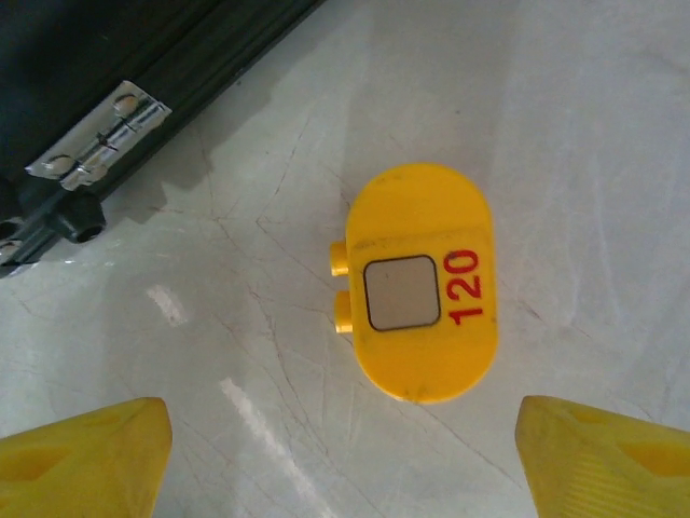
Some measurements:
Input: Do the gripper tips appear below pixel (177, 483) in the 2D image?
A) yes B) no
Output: B
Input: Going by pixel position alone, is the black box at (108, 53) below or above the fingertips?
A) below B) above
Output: B
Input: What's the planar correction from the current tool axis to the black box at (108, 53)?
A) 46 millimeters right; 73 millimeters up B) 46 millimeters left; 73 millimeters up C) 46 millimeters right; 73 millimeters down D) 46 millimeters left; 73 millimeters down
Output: B
